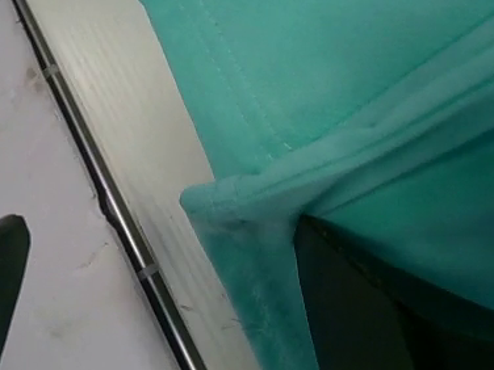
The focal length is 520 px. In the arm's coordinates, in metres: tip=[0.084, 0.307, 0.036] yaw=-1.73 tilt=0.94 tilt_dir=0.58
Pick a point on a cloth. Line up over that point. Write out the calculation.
Cloth: pixel (375, 17)
Going straight down, the gripper lands at: (200, 214)
Error right in the image ~ 0.048 m
Error up in the image ~ 0.058 m
Image right, in the arm's axes = (cos(yaw), sin(yaw)) = (cos(-1.73), sin(-1.73)) = (-0.159, -0.987)
Image up, in the arm's axes = (-sin(yaw), cos(yaw)) = (0.987, -0.159)
Move = error right * image right + error up * image up = 0.048 * (-0.159, -0.987) + 0.058 * (0.987, -0.159) = (0.050, -0.057) m
Goal = tip + move = (0.084, 0.307) + (0.050, -0.057) = (0.134, 0.250) m
Distance to move = sqrt(0.050**2 + (-0.057)**2) = 0.076 m
Lined up before moving (within 0.02 m)? 0.076 >= 0.02, so no
